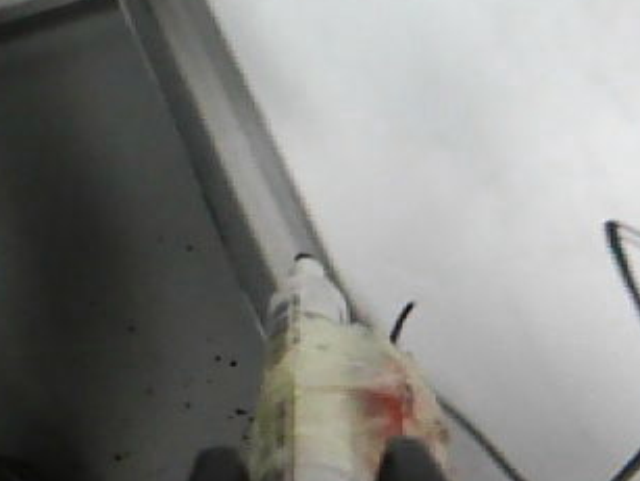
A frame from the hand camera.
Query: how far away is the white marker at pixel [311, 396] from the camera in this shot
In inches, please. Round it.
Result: The distance between the lens and the white marker at pixel [311, 396] is 5 in.
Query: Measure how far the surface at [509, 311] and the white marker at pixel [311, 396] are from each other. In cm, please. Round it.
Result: Measured point to point, the surface at [509, 311] and the white marker at pixel [311, 396] are 13 cm apart.
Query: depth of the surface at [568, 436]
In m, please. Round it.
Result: The distance from the camera to the surface at [568, 436] is 0.24 m.
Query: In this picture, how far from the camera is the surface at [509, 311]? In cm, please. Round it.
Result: From the viewpoint of this photo, the surface at [509, 311] is 25 cm away.
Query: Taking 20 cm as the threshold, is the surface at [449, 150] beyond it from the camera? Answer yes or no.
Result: yes
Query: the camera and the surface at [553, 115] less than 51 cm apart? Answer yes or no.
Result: yes
